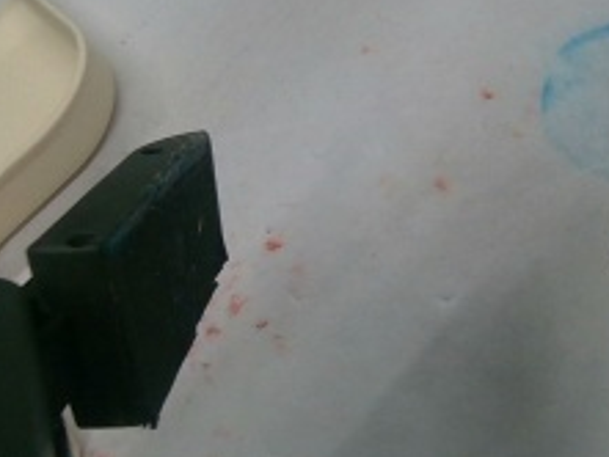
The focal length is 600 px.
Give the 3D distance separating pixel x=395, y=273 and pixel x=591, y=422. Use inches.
2.1
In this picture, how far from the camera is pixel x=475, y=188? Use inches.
5.7
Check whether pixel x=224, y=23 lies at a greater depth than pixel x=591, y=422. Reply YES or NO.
YES.
